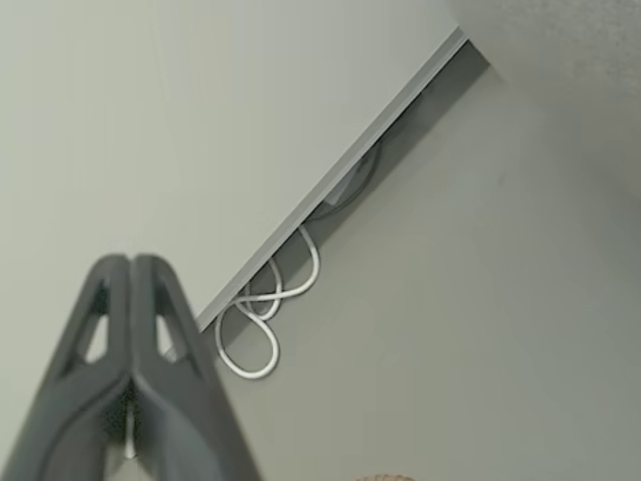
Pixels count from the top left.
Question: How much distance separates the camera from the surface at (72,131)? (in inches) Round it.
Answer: About 27in from the camera.

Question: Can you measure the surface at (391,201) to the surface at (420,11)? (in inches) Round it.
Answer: Around 9in.

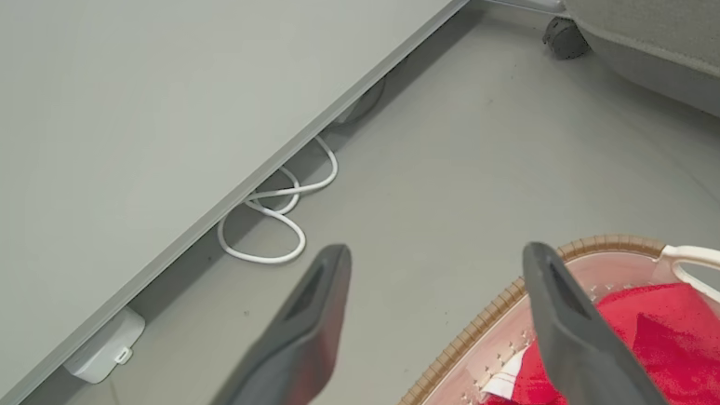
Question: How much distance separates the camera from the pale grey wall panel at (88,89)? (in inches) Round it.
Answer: About 19in from the camera.

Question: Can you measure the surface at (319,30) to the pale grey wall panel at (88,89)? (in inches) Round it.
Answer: Around 10in.

